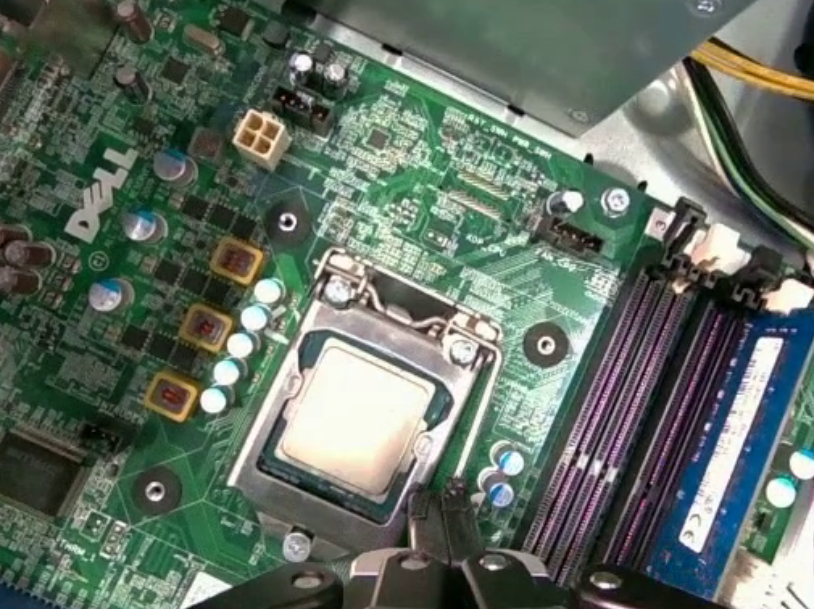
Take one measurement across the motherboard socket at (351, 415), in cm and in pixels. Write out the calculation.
Real size ≈ 4.6 cm
Endpoints: (272, 381), (442, 454)
Size in the image = √((442 − 272)² + (454 − 381)²) = 185 px
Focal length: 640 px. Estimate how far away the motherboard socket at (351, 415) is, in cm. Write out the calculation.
Depth = focal length × real size / size in the image = 640 × 4.6 / 185 = 15.9 cm
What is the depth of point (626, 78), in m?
0.14
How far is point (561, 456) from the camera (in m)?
0.16
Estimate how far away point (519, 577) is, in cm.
10.3
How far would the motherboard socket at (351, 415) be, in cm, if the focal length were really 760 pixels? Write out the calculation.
Depth = focal length × real size / size in the image = 760 × 4.6 / 185 = 18.9 cm
